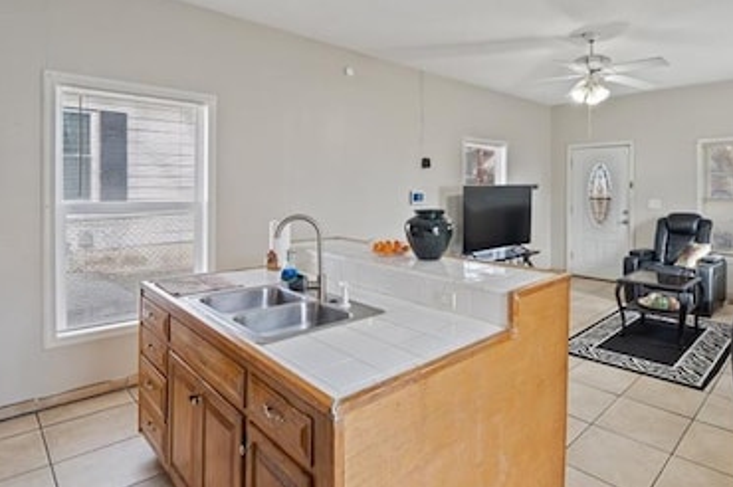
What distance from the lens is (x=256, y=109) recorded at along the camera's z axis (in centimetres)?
379

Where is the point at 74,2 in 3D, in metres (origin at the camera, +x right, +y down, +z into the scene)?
(-1.69, -1.47, 3.03)

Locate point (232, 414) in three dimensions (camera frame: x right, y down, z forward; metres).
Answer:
(-0.40, 0.53, 1.73)

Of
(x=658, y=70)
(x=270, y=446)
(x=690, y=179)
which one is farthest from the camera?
(x=690, y=179)

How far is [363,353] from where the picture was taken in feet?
5.09

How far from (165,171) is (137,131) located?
0.31 metres

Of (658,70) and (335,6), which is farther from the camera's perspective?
(658,70)

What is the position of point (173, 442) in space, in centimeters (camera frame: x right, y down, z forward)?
(-76, 80, 230)

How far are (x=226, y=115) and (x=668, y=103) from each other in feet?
16.7

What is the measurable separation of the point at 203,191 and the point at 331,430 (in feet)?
9.10

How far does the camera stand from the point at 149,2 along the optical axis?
3.26 metres

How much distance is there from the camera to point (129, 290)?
3.57 meters

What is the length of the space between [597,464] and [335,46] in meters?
3.69

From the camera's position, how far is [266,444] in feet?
5.03

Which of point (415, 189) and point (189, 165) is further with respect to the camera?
point (415, 189)

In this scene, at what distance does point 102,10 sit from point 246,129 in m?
1.12

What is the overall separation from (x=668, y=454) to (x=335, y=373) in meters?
2.02

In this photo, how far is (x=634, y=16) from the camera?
2.91m

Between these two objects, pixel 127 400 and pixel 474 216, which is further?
pixel 474 216

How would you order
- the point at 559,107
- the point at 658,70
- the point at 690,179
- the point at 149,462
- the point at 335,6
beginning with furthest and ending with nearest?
1. the point at 559,107
2. the point at 690,179
3. the point at 658,70
4. the point at 335,6
5. the point at 149,462

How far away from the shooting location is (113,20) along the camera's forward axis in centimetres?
317

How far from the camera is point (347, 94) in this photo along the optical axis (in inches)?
170

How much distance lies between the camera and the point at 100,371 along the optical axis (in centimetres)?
347
